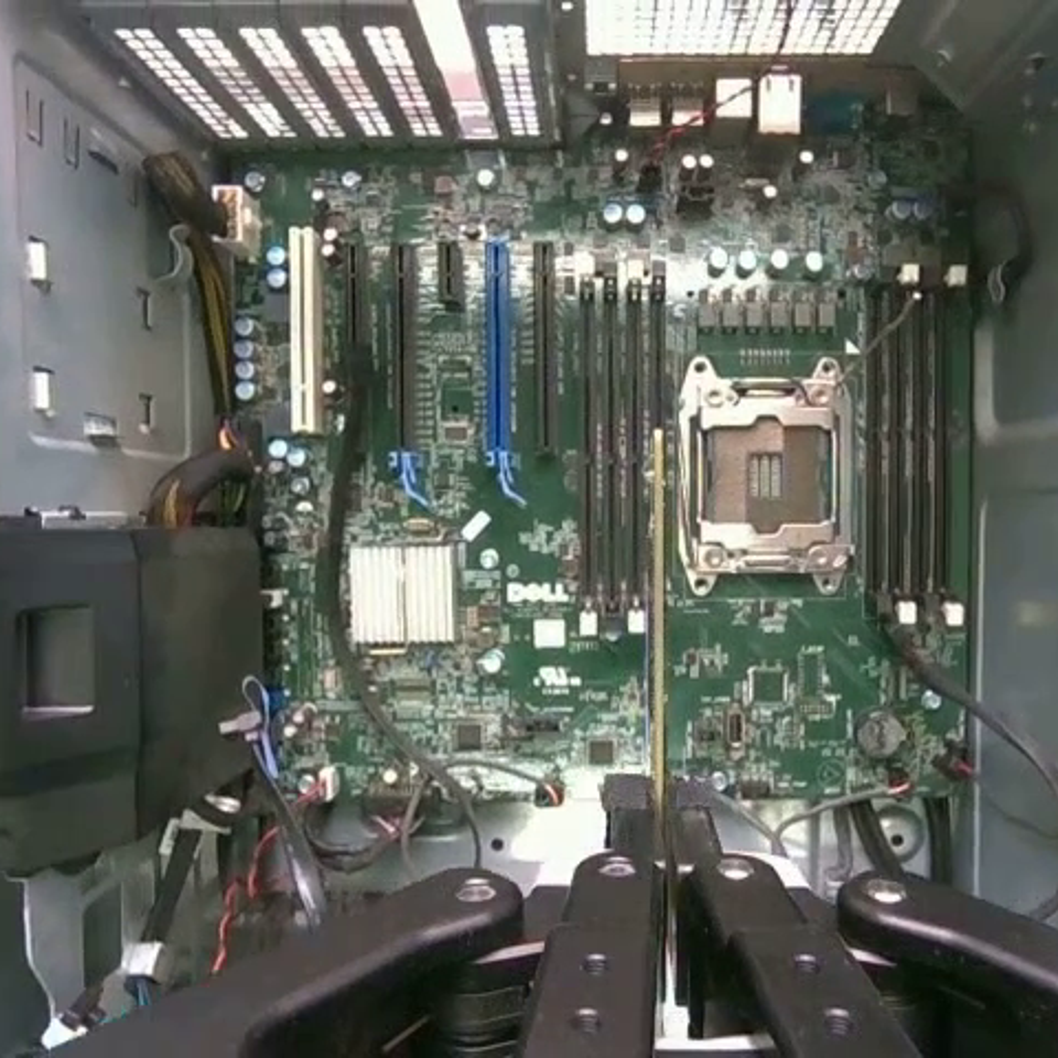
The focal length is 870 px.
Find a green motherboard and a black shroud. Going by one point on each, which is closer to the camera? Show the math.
Green motherboard: pixel (527, 576), depth ≈ 38.5 cm
Black shroud: pixel (67, 660), depth ≈ 25.3 cm
Comparison: 25.3 < 38.5
Answer: black shroud
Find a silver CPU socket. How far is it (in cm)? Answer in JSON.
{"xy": [772, 477], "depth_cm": 38.1}
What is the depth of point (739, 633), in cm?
38.7
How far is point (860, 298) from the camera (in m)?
0.38
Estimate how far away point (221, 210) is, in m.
0.34
